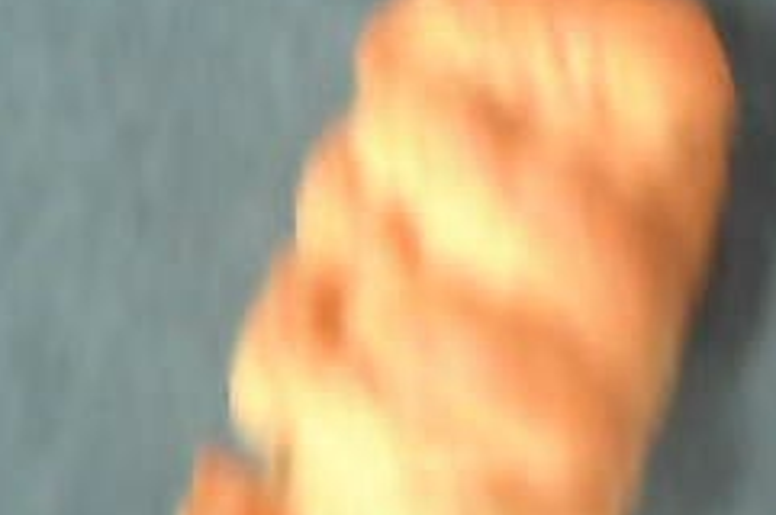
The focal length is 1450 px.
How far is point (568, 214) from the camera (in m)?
0.18
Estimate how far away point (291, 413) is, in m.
0.19
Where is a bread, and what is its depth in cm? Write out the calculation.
Pixel: (468, 339)
Edge pixels: (261, 290), (657, 424)
Span in pixels = √((657 − 261)² + (424 − 290)²) = 418 px
Physical span ≈ 5.6 cm
Distance = focal length × physical span ÷ span in pixels = 1450 × 5.6 ÷ 418 = 19.4 cm
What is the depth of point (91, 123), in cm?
25.8
